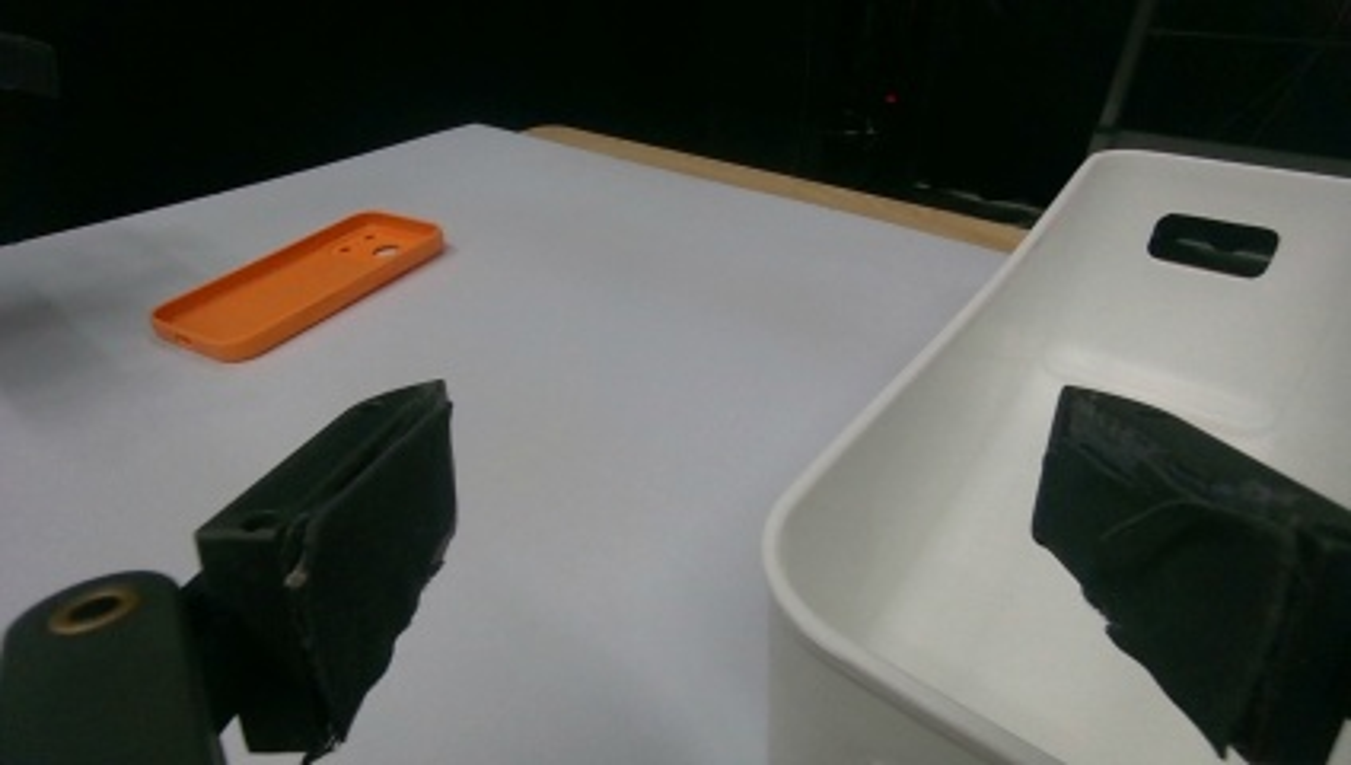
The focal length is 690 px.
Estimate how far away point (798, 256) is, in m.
0.420
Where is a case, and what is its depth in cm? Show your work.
Location: (301, 285)
Endpoints: (180, 343), (434, 224)
Span in pixels = √((434 − 180)² + (343 − 224)²) = 280 px
True span ≈ 15.6 cm
Depth = focal length × true span ÷ span in pixels = 690 × 15.6 ÷ 280 = 38.4 cm
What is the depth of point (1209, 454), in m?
0.073
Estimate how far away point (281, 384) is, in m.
0.322
